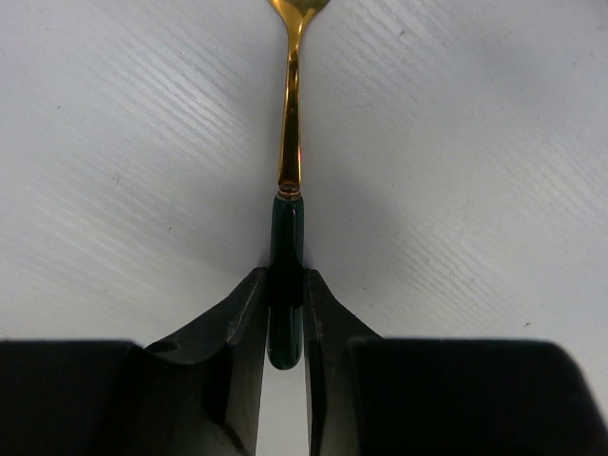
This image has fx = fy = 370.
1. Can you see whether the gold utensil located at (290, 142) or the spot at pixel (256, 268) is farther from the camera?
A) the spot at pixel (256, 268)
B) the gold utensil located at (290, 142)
A
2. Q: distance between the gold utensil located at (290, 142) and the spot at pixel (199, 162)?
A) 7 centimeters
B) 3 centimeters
B
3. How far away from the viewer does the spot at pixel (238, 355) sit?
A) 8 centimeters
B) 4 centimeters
A
